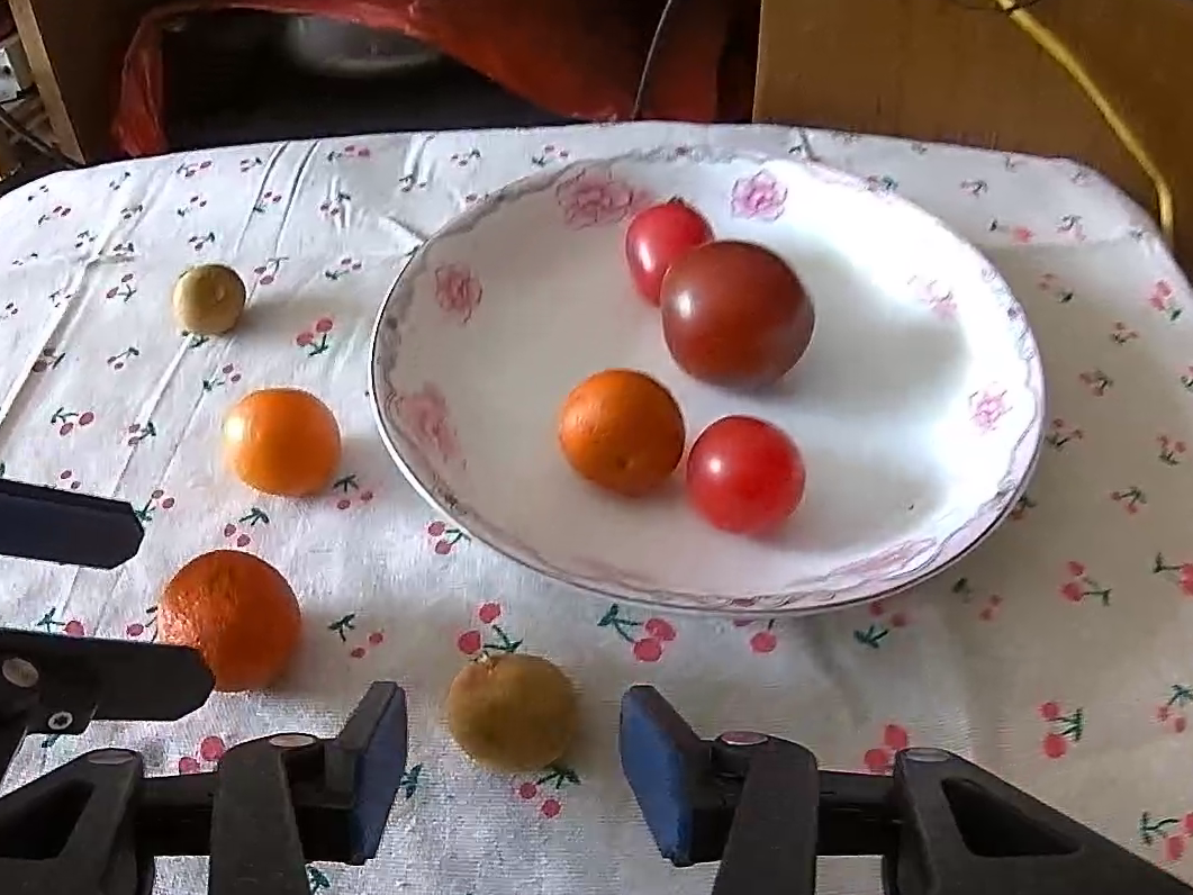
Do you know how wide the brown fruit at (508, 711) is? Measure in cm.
I'd estimate 2.6 centimeters.
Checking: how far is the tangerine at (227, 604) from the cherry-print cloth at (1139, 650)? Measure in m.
Around 0.214 meters, point to point.
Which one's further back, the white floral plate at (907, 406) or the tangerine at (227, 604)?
Probably the white floral plate.
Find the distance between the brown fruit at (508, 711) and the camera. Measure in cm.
Somewhere near 15.9 centimeters.
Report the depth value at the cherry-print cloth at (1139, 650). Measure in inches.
6.3 inches or so.
